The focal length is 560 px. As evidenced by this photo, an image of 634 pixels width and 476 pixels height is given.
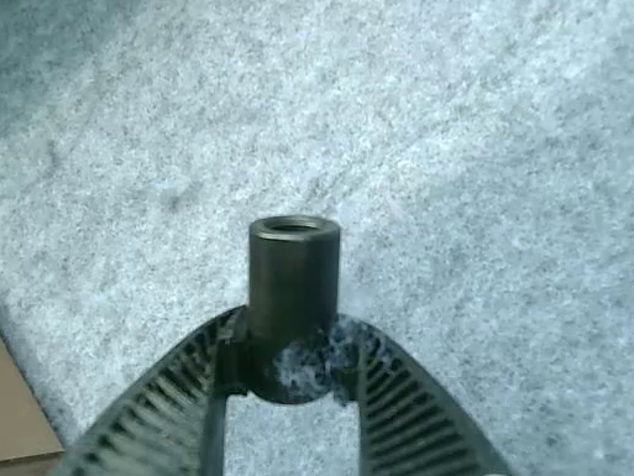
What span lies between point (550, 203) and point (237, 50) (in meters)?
0.13

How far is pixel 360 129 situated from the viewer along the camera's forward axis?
0.19 metres

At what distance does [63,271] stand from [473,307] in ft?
0.50

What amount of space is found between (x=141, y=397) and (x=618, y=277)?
12.7cm

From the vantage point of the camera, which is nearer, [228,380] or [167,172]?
[228,380]

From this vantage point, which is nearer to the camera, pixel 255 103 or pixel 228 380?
pixel 228 380

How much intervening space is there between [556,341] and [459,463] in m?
0.08

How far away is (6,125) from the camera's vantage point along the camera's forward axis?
9.62 inches

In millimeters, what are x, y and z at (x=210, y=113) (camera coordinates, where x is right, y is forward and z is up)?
(-40, 209, 47)

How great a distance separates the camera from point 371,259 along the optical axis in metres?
0.18

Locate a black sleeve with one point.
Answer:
(293, 267)

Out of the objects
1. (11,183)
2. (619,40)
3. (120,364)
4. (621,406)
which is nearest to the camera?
(621,406)

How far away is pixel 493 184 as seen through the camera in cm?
16.9

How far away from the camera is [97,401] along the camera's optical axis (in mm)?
198

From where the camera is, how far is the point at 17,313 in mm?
218

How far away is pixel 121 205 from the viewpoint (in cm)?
21.4

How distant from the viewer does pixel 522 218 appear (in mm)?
164

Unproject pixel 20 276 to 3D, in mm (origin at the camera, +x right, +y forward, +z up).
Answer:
(-116, 222, -15)
